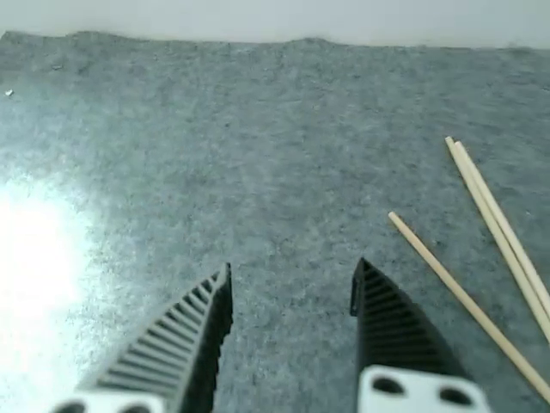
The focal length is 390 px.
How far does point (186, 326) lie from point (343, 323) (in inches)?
5.28

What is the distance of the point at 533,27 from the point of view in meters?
0.350

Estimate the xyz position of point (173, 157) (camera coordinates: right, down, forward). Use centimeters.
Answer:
(-7.3, -3.7, 28.5)

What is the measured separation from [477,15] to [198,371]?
0.397 meters

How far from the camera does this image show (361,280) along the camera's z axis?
0.378ft

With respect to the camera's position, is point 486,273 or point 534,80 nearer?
point 486,273

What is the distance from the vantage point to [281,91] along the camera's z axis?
1.026ft

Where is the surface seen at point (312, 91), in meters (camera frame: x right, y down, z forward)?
(0.031, -0.093, 0.310)

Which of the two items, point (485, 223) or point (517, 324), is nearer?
point (517, 324)

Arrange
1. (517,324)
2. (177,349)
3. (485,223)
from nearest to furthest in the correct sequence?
(177,349), (517,324), (485,223)

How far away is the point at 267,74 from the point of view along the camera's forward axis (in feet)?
1.066

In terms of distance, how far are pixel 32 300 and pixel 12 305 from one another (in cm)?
1.2

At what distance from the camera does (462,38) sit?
0.358 meters

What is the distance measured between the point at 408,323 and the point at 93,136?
283 mm

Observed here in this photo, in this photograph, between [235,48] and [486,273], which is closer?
[486,273]

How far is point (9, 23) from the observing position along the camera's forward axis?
1.328 feet

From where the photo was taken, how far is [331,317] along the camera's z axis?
0.213m

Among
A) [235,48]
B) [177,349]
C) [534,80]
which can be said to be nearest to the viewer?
[177,349]

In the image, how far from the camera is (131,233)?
253mm

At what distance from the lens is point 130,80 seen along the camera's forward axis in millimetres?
335

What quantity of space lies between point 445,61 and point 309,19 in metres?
0.129

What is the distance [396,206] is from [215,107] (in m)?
0.161

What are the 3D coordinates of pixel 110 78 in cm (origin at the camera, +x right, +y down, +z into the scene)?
(-14.2, -11.2, 33.9)
